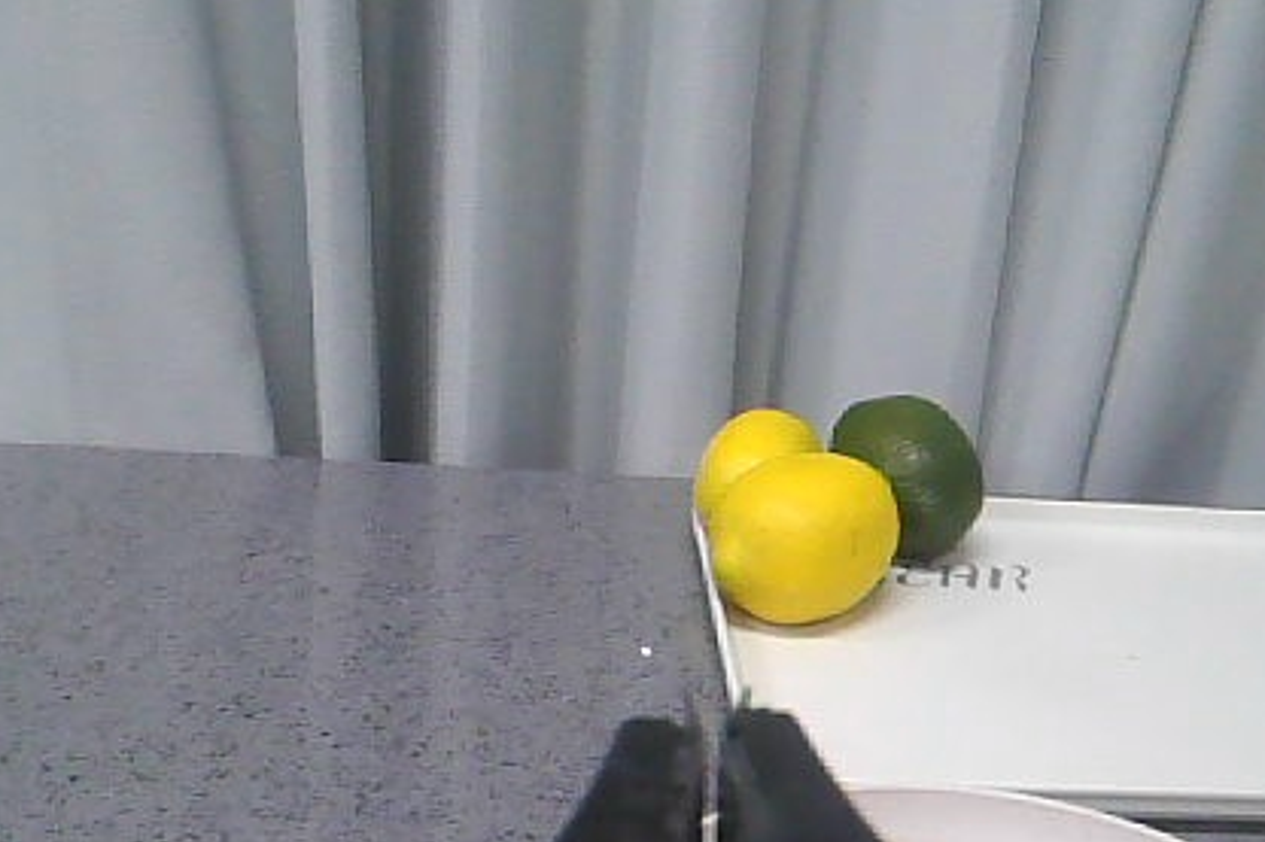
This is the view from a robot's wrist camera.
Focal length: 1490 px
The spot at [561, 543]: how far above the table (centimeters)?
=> 0.0 centimetres
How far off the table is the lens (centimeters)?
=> 23.9 centimetres
